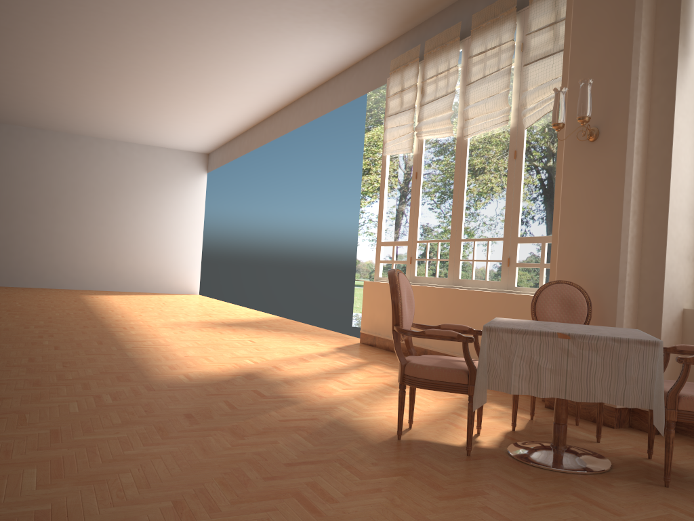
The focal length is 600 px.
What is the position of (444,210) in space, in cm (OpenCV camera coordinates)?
(106, -62, 653)

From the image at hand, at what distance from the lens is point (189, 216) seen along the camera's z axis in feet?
55.3

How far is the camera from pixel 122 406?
3616mm

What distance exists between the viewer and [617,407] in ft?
12.6

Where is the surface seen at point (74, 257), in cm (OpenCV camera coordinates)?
(-706, -27, 1556)

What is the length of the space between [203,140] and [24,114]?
403 centimetres

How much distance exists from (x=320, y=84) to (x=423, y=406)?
7.18m

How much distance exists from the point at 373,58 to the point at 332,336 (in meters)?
3.93

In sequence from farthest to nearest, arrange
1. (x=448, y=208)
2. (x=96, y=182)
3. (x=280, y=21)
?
(x=96, y=182), (x=280, y=21), (x=448, y=208)

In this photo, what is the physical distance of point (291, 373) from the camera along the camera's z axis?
5.13 metres

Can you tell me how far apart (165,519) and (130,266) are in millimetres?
15073

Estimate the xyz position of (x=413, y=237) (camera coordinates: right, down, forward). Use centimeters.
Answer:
(78, -35, 703)

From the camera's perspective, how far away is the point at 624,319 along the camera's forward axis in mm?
3879

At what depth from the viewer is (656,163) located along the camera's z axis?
3875 mm

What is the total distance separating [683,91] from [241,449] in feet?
11.3

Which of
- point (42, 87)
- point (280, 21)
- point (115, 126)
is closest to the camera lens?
point (280, 21)

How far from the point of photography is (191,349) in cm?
615

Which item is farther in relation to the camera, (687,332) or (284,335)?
(284,335)

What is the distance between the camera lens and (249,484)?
246 centimetres

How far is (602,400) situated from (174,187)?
1542cm

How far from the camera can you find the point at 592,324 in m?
4.06

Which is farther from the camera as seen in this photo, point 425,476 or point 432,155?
point 432,155

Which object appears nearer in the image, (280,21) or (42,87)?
(280,21)
